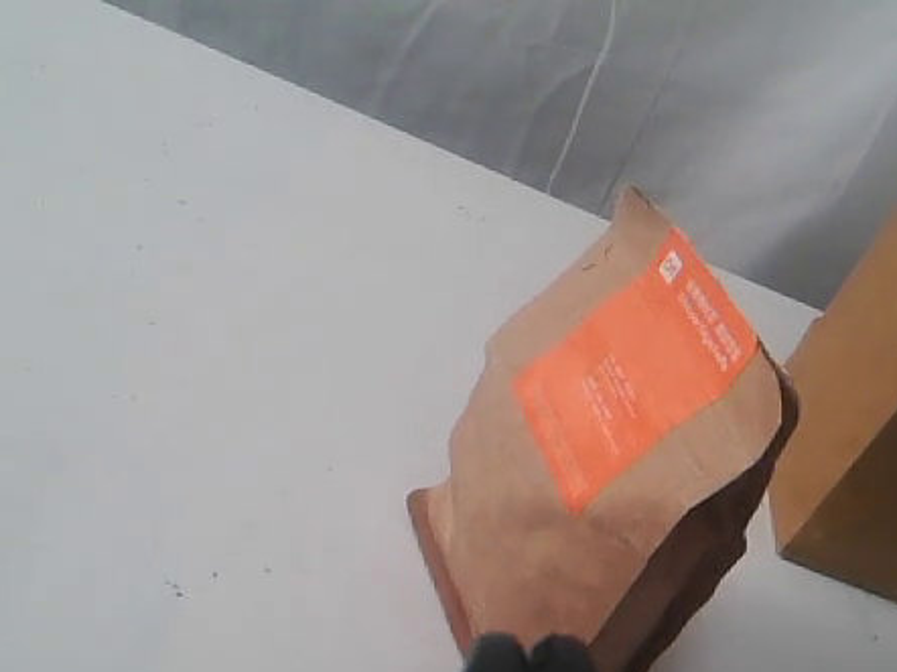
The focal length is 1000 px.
**Question:** Do you know how wide the brown pouch at (609, 445) is, in cm?
**Answer:** 12.6

**Question:** How far is the brown pouch at (609, 445) from me, looking through this camera, in cm?
**Answer:** 33.8

